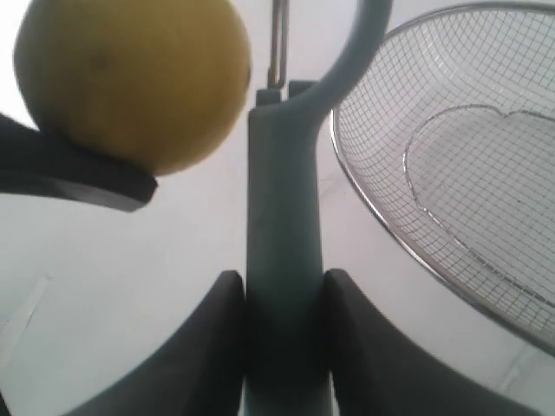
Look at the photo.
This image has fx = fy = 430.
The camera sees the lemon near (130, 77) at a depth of 9 cm.
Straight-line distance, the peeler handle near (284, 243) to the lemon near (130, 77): 5 cm.
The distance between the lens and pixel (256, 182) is 11 cm.
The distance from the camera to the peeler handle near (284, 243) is 10 cm.
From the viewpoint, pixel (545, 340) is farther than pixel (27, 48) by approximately 10 cm.
